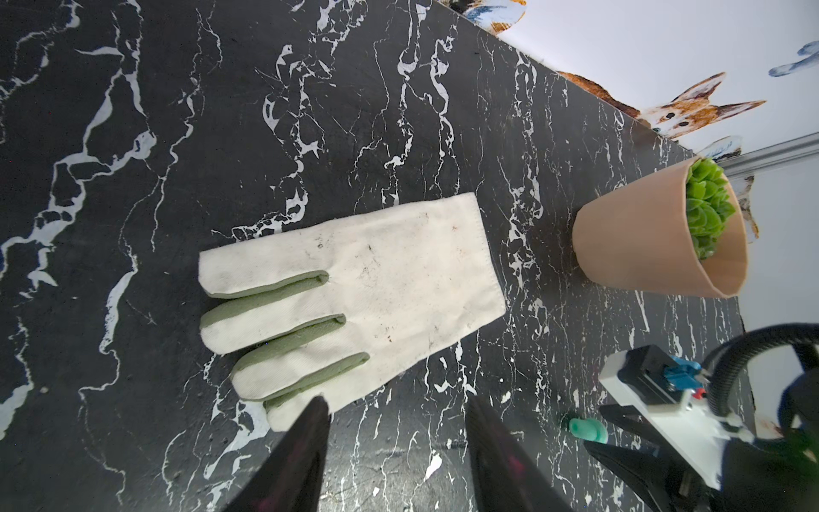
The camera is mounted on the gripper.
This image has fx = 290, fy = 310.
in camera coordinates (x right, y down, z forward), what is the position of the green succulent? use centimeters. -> (30.0, -3.7, 27.7)
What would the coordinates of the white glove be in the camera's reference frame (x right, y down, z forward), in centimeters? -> (-3.2, 3.3, 23.9)
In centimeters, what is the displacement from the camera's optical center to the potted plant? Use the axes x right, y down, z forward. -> (25.2, -1.3, 27.9)
